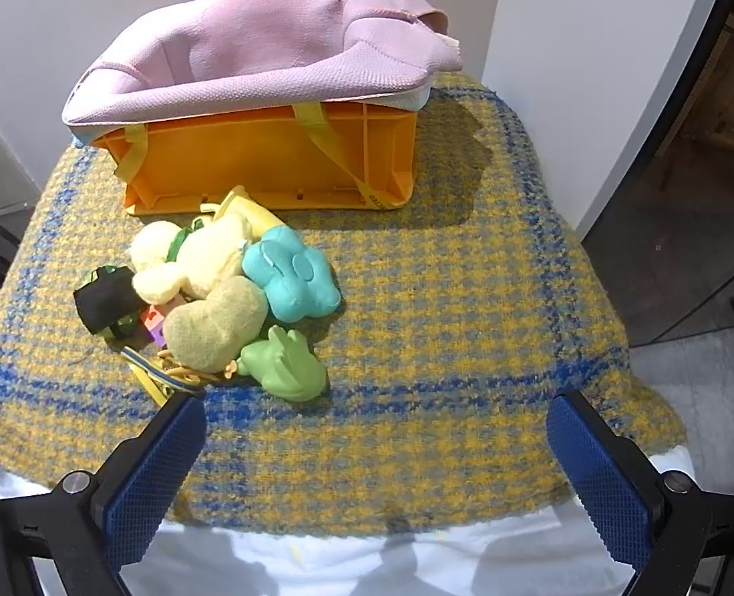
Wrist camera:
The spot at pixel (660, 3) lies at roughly 0.156 m from the camera.
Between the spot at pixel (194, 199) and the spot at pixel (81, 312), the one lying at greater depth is the spot at pixel (194, 199).
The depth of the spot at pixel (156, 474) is 0.081 m.
